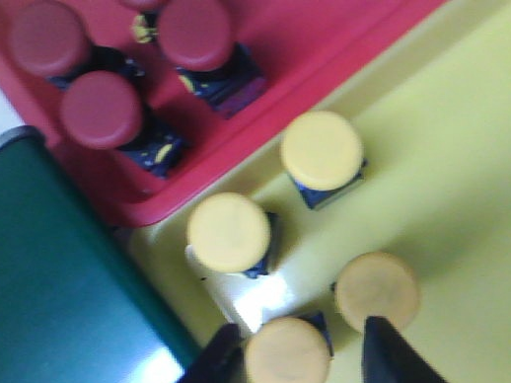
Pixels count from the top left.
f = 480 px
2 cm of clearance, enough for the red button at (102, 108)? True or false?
false

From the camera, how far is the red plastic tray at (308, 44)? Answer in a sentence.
The red plastic tray at (308, 44) lies at roughly 30.6 cm from the camera.

